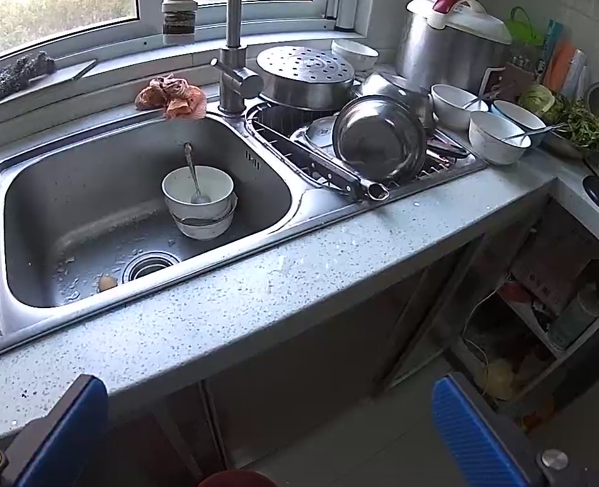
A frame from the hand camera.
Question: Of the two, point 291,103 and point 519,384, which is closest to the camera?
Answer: point 291,103

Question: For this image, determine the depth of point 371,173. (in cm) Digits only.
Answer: 53.9

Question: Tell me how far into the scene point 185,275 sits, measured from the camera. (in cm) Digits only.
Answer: 38.0

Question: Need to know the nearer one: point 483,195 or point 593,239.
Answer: point 483,195

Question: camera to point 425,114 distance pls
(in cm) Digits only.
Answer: 67.6

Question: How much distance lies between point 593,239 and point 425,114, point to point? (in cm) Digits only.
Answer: 54.4

